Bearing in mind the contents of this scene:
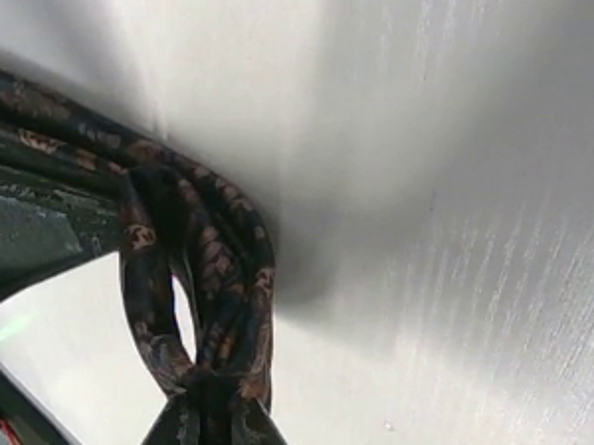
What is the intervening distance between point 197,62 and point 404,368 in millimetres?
89

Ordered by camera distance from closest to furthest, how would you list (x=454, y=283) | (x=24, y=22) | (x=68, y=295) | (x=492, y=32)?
(x=492, y=32) < (x=454, y=283) < (x=24, y=22) < (x=68, y=295)

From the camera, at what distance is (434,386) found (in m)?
0.190

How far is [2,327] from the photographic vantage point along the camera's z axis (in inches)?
17.77

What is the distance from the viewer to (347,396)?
0.222m

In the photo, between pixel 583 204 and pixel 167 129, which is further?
pixel 167 129

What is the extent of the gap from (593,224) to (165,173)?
9.8cm

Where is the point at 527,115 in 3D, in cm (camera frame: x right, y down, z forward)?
(3.6, -1.7, 12.8)

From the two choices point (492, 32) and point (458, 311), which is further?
point (458, 311)

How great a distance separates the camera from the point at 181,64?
0.183 meters

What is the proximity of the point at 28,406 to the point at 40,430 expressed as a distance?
19 mm

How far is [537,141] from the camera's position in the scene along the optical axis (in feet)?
0.422

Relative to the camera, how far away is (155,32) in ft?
0.602

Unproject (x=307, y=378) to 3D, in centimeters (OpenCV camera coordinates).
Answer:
(0.3, 4.7, 23.3)

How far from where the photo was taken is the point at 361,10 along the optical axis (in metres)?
0.138

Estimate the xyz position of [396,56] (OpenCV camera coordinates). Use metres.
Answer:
(0.017, -0.029, 0.139)

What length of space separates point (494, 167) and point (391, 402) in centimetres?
9.0

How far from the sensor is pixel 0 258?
0.601 feet

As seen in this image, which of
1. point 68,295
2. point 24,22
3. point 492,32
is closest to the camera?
point 492,32

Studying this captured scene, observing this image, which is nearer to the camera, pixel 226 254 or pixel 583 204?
pixel 583 204

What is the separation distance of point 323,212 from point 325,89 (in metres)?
0.033

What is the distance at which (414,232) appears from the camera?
0.529 ft

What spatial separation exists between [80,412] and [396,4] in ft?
1.229
